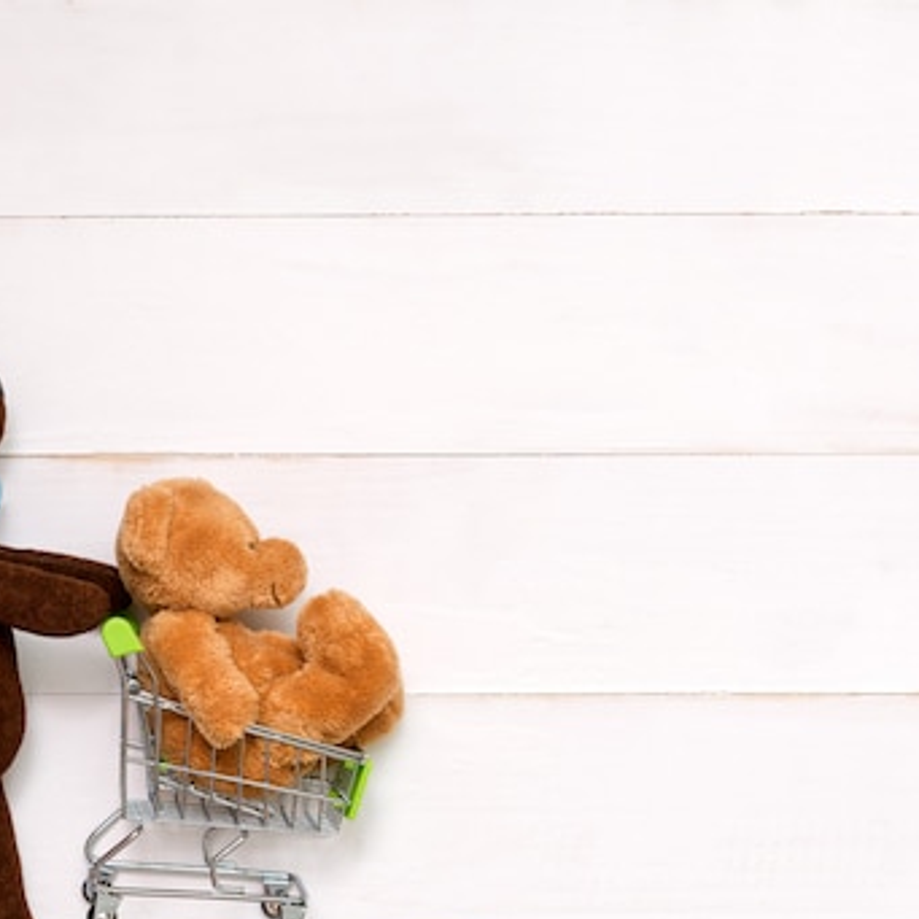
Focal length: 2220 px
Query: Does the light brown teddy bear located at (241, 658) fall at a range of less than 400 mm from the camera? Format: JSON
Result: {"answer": false}
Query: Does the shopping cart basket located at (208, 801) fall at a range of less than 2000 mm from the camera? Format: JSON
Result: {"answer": true}
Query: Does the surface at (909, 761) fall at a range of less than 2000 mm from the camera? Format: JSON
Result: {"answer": true}
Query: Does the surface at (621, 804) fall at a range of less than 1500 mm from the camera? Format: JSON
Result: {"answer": true}
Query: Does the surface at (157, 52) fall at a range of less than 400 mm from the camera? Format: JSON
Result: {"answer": false}
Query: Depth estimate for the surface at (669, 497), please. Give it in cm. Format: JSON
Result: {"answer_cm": 88.7}
